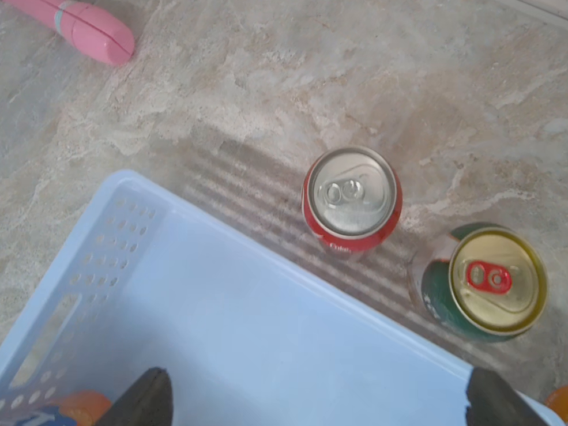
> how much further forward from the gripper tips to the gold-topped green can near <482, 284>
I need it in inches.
4.2
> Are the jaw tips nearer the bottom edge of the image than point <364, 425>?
no
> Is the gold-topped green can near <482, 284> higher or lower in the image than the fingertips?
higher
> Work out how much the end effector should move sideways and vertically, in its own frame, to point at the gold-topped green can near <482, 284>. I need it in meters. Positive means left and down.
-0.091, 0.066
